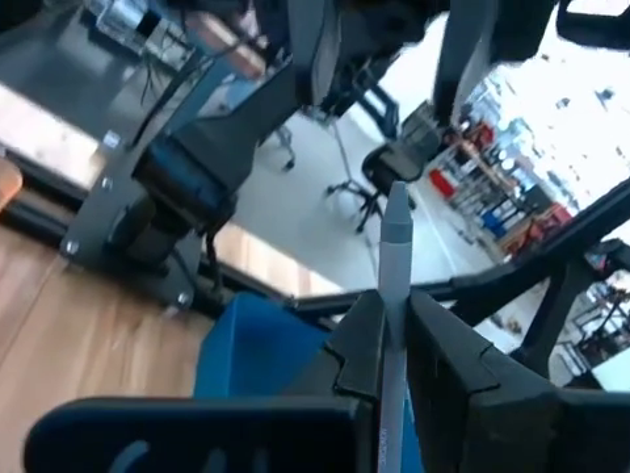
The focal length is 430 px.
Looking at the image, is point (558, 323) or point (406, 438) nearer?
point (558, 323)

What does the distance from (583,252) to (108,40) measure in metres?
2.740

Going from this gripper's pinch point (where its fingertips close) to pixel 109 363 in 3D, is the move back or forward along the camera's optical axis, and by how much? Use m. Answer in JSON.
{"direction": "forward", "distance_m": 0.264}

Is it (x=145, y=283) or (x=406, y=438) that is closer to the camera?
(x=145, y=283)

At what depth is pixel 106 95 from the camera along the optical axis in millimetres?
2137

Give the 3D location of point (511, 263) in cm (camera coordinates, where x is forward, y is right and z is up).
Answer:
(49.4, 23.9, -3.3)

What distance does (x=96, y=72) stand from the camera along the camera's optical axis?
7.241 ft

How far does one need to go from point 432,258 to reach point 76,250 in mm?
3505

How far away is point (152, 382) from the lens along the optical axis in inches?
15.17

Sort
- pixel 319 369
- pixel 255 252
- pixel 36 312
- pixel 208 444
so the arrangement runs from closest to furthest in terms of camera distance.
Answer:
pixel 208 444 < pixel 319 369 < pixel 36 312 < pixel 255 252

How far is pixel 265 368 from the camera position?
474 millimetres

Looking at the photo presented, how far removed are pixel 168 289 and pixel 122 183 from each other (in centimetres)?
13.6

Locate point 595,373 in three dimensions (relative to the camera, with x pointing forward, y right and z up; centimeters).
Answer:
(309.4, 219.8, -107.8)

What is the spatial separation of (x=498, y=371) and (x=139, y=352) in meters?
0.390

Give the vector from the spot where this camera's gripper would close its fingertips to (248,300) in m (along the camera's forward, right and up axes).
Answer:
(0.329, -0.087, -0.044)

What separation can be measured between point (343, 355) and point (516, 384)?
0.090 ft

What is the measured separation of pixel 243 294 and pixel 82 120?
1793 millimetres

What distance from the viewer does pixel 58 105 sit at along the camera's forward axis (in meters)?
1.850

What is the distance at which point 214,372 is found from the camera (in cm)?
38.2

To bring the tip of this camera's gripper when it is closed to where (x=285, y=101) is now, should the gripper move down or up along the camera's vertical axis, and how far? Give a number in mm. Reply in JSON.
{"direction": "up", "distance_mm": 149}

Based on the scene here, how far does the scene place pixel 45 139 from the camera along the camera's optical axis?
491 millimetres

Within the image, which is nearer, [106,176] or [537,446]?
[537,446]

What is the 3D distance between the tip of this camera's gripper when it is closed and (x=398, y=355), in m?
0.014

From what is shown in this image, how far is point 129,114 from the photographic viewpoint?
2132mm

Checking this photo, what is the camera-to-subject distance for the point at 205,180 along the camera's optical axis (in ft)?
1.262

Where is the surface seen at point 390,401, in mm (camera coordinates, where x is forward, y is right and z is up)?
(97, 18, -38)

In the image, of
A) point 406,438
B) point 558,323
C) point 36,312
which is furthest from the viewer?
point 406,438
